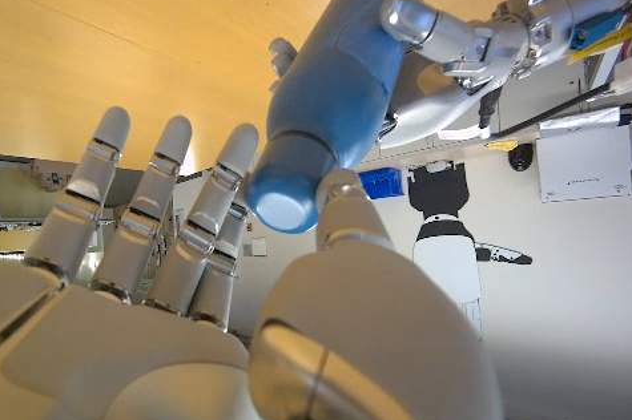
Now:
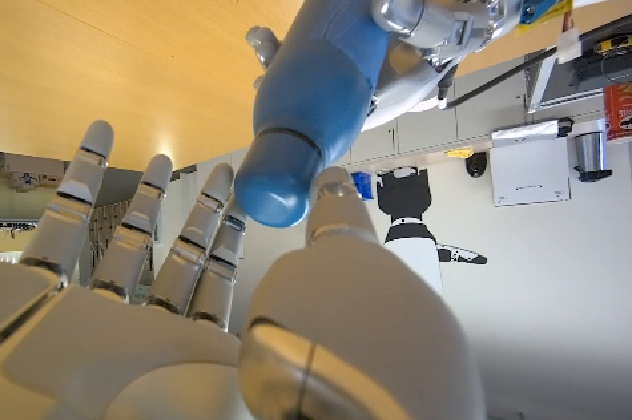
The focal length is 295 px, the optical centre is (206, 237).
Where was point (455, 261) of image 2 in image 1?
[495, 261]
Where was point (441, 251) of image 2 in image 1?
[479, 251]
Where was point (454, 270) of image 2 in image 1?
[494, 270]
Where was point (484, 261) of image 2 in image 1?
[529, 261]
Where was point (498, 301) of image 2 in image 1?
[545, 304]
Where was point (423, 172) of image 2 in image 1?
[460, 166]
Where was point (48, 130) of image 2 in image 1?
[76, 137]
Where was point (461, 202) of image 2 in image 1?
[502, 198]
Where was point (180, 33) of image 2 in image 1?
[207, 40]
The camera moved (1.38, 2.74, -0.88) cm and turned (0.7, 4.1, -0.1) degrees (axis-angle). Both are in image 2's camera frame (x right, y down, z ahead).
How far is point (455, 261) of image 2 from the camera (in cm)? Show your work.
In image 1: (495, 261)
Lens distortion: small
With the camera's turn undone = (495, 261) rotated by (-0.7, -4.1, 0.1) degrees = (457, 263)
Shift in x = 457 - 455 = 2 px, too small to triangulate
Depth: about 300.7 cm
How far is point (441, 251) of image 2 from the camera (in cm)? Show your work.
In image 1: (479, 251)
Lens distortion: small
With the camera's turn undone = (479, 251) rotated by (-0.7, -4.1, 0.1) degrees = (442, 254)
Shift in y = 254 - 251 = 3 px, too small to triangulate
Depth: about 307.7 cm
